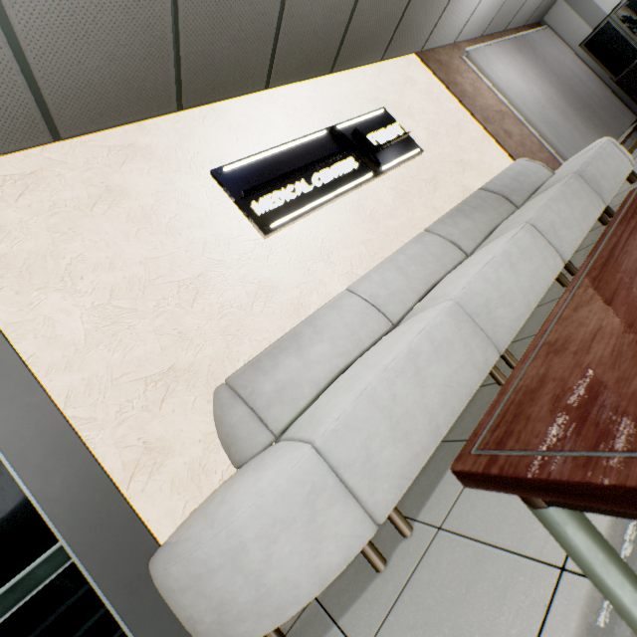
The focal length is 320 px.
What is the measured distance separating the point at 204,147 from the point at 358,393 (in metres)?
2.59

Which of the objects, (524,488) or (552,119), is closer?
(524,488)

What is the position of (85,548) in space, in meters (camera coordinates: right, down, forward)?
(-1.20, 1.18, 1.63)

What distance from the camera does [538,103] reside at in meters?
5.30

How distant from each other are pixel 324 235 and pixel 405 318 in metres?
1.09

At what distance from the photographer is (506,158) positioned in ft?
14.9

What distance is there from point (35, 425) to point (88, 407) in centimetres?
24

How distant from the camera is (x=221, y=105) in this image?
308 cm

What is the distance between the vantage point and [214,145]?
2.88 metres

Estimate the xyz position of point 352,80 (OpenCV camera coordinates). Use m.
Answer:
(0.43, -2.97, 3.96)

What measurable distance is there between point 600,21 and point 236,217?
30.4ft

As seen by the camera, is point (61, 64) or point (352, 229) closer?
point (61, 64)

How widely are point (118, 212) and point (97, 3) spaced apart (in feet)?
3.92

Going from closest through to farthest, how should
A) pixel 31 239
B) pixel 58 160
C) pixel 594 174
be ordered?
pixel 31 239, pixel 58 160, pixel 594 174

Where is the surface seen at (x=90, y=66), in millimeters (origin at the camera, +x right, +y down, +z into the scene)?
(-1525, -1685, 2127)

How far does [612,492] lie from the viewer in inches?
15.0

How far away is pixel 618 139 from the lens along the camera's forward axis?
243 inches

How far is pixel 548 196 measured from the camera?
2789 millimetres

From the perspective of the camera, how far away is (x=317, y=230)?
2924mm

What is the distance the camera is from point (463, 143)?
430cm

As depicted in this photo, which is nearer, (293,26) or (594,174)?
(293,26)

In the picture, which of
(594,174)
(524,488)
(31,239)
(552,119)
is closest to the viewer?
(524,488)

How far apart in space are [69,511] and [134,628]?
67cm
